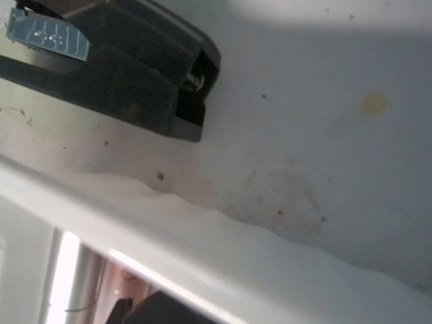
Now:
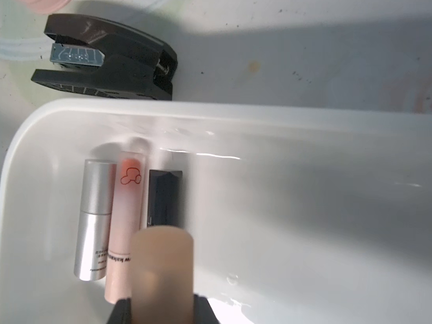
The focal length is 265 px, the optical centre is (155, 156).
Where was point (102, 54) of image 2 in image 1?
[86, 41]
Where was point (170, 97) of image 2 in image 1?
[198, 130]
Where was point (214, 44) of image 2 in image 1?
[295, 46]
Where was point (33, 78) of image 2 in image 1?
out of view
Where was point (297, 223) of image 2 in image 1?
out of view
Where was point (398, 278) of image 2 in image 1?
out of view
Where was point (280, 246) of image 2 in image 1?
out of view
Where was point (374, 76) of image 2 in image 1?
out of view
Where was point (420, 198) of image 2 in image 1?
out of view
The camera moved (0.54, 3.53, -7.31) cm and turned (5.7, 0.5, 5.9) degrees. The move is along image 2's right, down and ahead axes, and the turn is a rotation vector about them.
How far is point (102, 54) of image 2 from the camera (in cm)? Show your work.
Same point in image 1: (86, 41)
Lens distortion: small, but non-square pixels can throw off triangulation
Estimated depth ≈ 17.1 cm
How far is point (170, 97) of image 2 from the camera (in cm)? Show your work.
Same point in image 1: (198, 130)
Lens distortion: small
With the camera's turn undone = (198, 130) rotated by (-5.7, -0.5, -5.9) degrees = (194, 152)
Disparity in y = 152 - 97 = 55 px
Pixels from centre = 152 - 156 = -4 px
Depth = (focal length · move down - pixels from centre · move ahead) / disparity = (265 · 3.53 - (-4) · (-7.31)) / 55 = (935.45 - 29.24) / 55 = 906.21 / 55 = 16.5 cm
